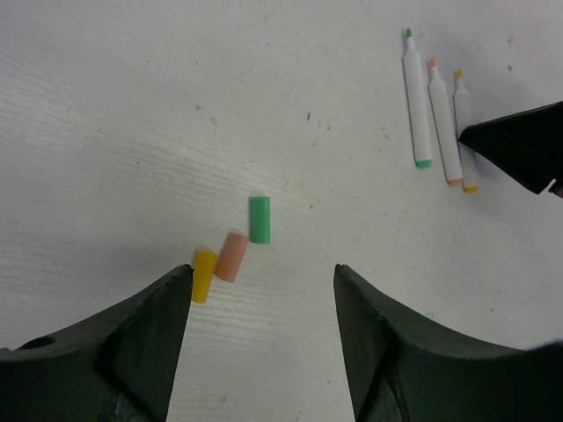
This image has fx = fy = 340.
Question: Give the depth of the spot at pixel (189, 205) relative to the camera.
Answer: I'd estimate 8.2 inches.

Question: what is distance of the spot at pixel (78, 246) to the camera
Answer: Its depth is about 7.2 inches.

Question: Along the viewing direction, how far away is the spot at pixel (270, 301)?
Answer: I'd estimate 9.3 inches.

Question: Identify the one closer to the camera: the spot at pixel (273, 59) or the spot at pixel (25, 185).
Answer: The spot at pixel (25, 185), by the look of it.

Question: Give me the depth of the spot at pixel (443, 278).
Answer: I'd estimate 12.6 inches.

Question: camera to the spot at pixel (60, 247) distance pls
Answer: I'd estimate 7.0 inches.

